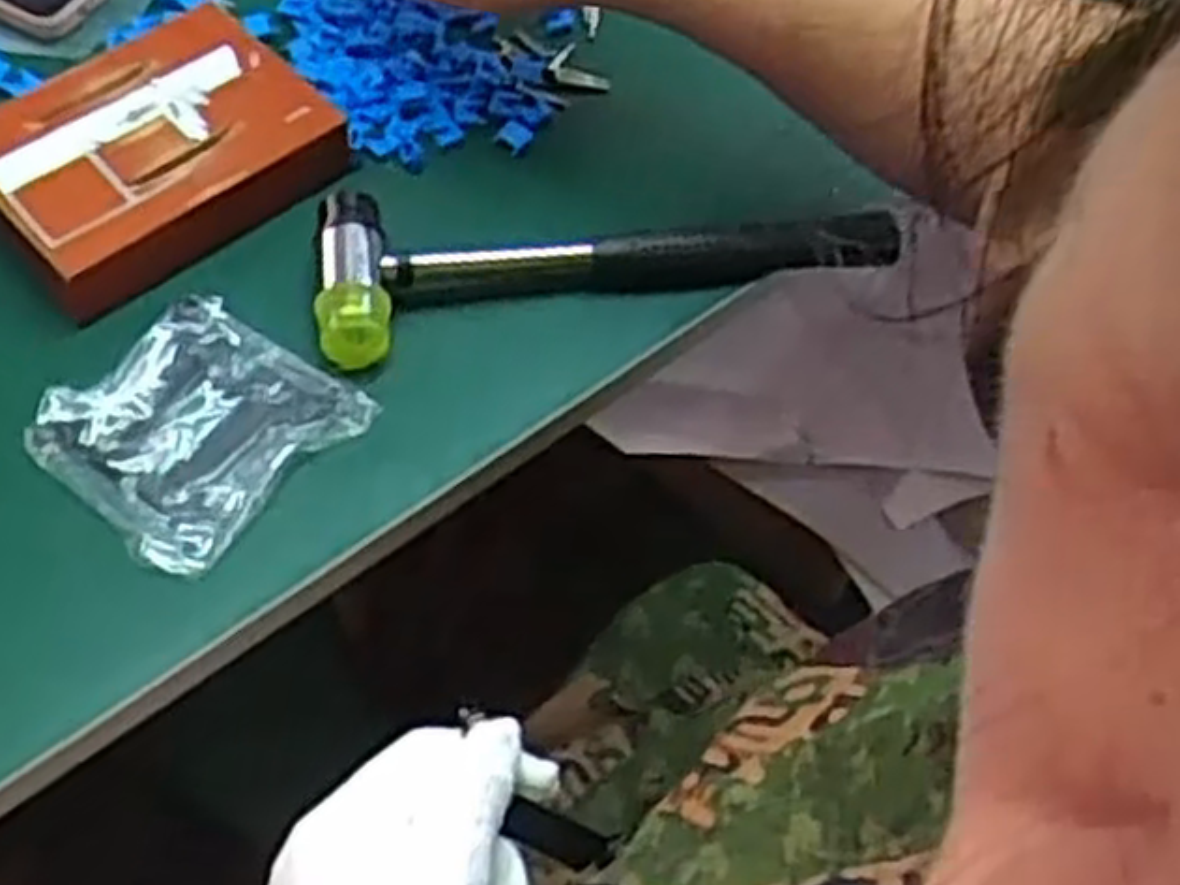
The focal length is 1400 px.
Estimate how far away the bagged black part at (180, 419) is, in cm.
53.4
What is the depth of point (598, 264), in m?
0.565
